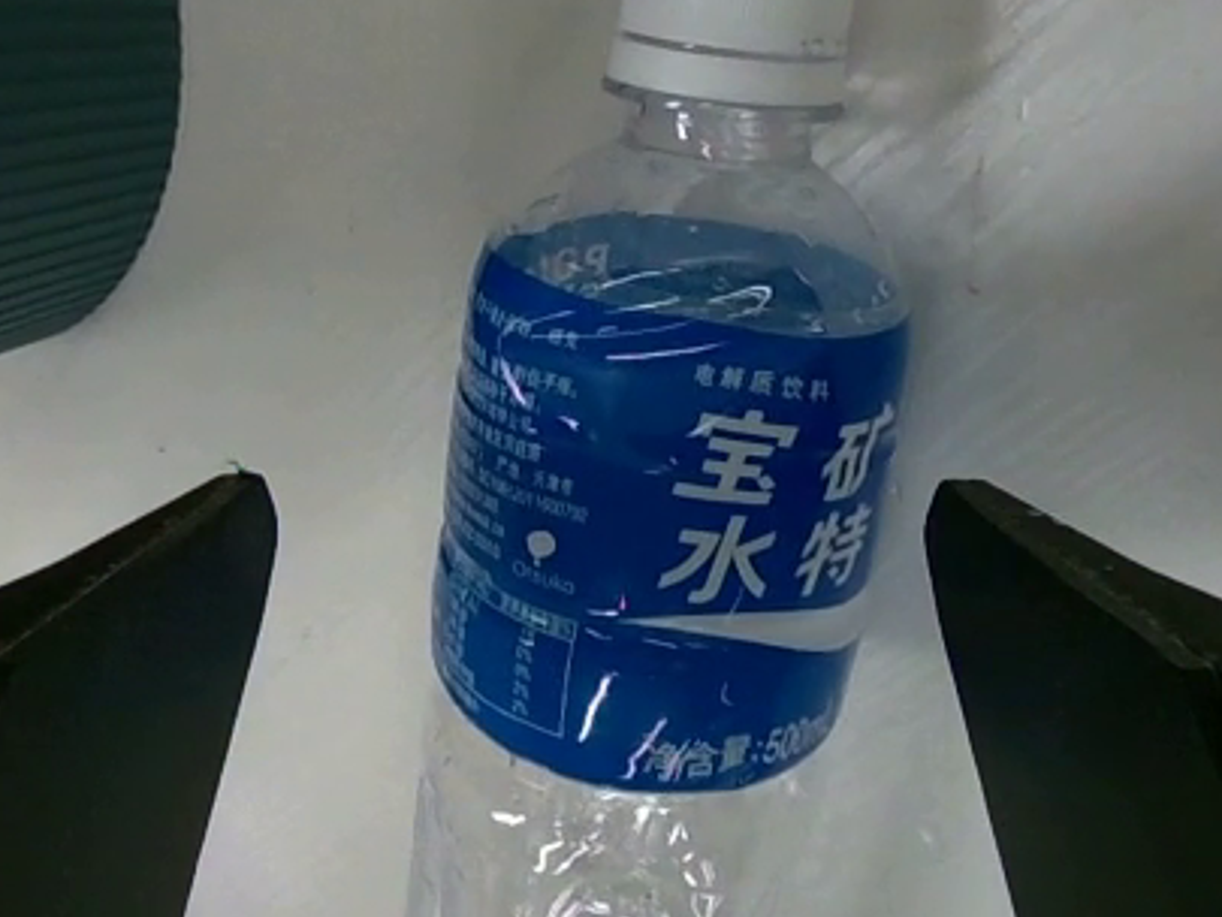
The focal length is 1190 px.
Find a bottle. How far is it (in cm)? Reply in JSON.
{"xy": [683, 357], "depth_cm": 14.4}
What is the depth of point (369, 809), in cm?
28.0
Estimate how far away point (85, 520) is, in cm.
31.2
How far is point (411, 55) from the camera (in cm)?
22.5
